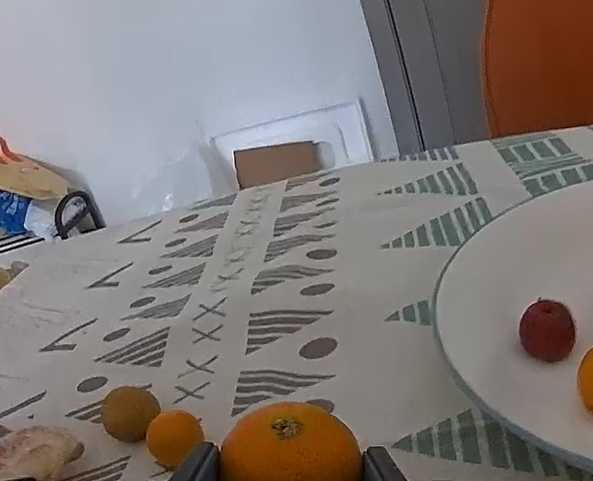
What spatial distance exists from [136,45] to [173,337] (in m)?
1.584

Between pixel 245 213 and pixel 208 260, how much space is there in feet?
0.262

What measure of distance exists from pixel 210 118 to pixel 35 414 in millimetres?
1564

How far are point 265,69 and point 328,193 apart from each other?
1310 mm

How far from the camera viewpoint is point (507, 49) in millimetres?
649

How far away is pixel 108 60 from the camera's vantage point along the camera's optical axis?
1.751 meters

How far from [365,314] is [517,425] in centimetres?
14.6

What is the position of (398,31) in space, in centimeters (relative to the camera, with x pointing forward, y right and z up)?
(158.8, 27.7, 58.1)

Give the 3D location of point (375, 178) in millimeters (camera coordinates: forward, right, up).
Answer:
(482, 63, 50)

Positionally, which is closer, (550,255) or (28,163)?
(550,255)

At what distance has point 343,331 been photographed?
29.8cm

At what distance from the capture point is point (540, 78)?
64.8cm

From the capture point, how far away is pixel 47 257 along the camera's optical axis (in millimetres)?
575

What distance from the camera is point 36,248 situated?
1.794 metres

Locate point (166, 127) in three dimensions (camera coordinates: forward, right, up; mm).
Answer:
(1825, -398, 353)

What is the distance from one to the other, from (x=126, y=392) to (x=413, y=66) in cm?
152.0

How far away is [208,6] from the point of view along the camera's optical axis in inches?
64.80

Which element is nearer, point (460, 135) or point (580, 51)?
point (580, 51)

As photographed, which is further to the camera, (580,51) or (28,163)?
(28,163)

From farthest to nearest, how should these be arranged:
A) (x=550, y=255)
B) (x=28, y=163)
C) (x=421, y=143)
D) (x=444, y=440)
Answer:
(x=28, y=163)
(x=421, y=143)
(x=550, y=255)
(x=444, y=440)

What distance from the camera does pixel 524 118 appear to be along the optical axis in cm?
64.4

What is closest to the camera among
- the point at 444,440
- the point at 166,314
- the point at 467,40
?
the point at 444,440

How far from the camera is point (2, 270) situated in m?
1.869
